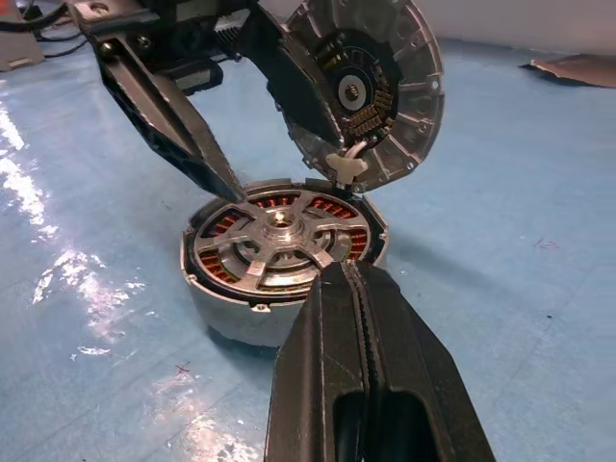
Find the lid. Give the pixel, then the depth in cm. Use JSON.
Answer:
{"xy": [371, 91], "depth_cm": 17.0}

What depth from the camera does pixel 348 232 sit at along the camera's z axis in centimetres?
18.2

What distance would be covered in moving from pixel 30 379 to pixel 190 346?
6.9 cm

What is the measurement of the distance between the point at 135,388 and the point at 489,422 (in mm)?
143

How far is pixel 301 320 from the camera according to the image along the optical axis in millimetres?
77

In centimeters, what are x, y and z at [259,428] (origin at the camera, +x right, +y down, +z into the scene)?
(-1.7, 7.6, 14.7)

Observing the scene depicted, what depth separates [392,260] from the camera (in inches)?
8.25

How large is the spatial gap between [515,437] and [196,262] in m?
0.141

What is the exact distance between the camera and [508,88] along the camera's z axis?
40.0 cm

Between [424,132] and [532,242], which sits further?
[532,242]

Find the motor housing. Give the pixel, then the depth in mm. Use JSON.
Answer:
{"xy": [231, 312], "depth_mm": 150}

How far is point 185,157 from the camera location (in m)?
0.151

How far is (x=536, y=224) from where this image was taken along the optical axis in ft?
0.734

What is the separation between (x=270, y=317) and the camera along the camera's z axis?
0.147 meters

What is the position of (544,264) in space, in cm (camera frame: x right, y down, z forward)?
(12.6, 1.7, 19.9)

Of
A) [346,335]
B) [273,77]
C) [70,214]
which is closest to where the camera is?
[346,335]

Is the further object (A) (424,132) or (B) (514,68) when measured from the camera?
(B) (514,68)

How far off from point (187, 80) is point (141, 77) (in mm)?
30

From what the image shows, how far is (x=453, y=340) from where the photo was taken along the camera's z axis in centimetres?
16.8
